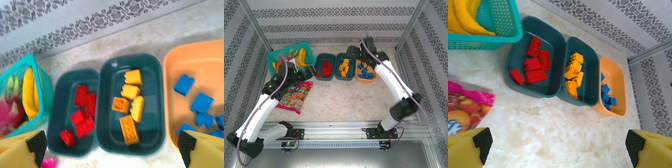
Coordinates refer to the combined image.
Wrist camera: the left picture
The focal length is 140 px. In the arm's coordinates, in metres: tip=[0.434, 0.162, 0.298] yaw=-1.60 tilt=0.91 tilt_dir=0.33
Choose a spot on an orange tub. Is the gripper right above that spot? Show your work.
Orange tub: pixel (189, 59)
Going straight down, the gripper lands at: (159, 139)
Gap right in the picture ≈ 0.100 m
Gap up in the picture ≈ 0.191 m
Picture right, in the arm's axes = (cos(yaw), sin(yaw)) = (cos(-1.60), sin(-1.60)) = (-0.029, -1.000)
Picture up, in the arm's axes = (-sin(yaw), cos(yaw)) = (1.000, -0.029)
Move = gap right * picture right + gap up * picture up = 0.100 * (-0.029, -1.000) + 0.191 * (1.000, -0.029) = (0.188, -0.106) m
Goal = tip + move = (0.434, 0.162) + (0.188, -0.106) = (0.622, 0.056) m
Length of the move = sqrt(0.188^2 + (-0.106)^2) = 0.216 m
Lined up (within 0.02 m)? 0.216 >= 0.02, so no
